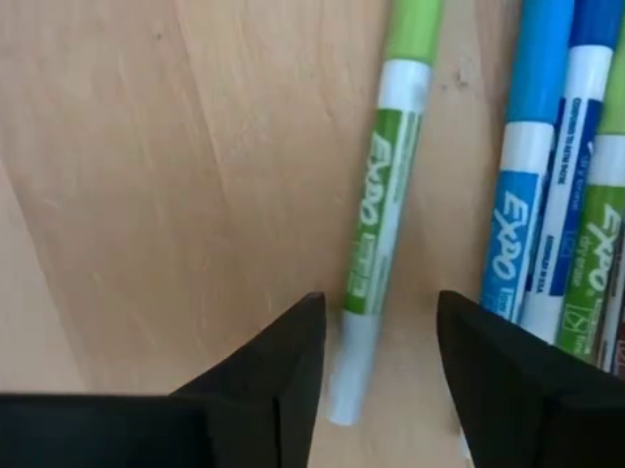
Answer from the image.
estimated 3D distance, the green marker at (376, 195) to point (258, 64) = 40 millimeters.
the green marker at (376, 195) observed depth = 95 millimeters.
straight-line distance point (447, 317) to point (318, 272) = 32 millimeters.
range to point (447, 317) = 94 millimeters.
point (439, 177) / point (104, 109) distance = 78 millimeters.
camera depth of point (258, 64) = 96 millimeters.
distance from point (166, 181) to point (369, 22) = 59 millimeters.
